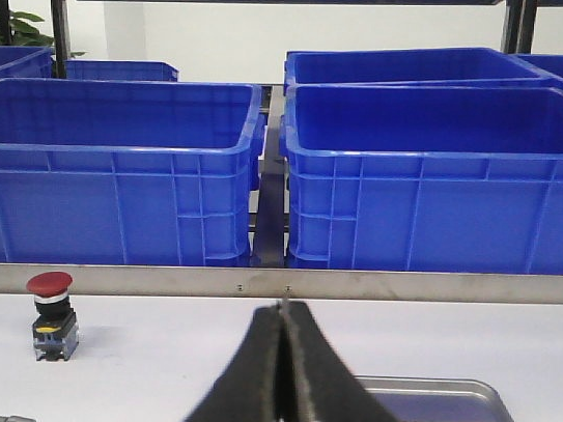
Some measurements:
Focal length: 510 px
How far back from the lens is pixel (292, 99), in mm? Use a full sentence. In this image, the depth of pixel (292, 99) is roughly 734 millimetres.
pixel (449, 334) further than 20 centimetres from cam yes
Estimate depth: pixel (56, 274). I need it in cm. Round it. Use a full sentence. In camera coordinates, pixel (56, 274) has a depth of 48 centimetres.
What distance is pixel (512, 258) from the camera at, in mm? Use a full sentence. In this image, the depth of pixel (512, 258) is roughly 584 millimetres.
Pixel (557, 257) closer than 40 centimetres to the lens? no
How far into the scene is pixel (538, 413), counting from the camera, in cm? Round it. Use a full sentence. Pixel (538, 413) has a depth from the camera of 42 centimetres.
